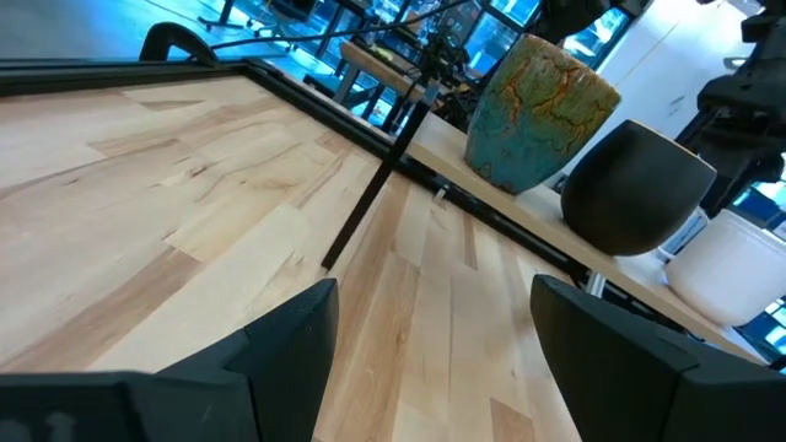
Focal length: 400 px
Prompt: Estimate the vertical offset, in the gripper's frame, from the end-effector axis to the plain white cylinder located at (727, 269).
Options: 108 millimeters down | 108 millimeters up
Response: 108 millimeters down

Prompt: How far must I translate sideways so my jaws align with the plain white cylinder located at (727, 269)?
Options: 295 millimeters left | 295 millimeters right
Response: 295 millimeters right

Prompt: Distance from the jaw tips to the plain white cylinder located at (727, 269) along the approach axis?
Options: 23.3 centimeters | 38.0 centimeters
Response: 23.3 centimeters

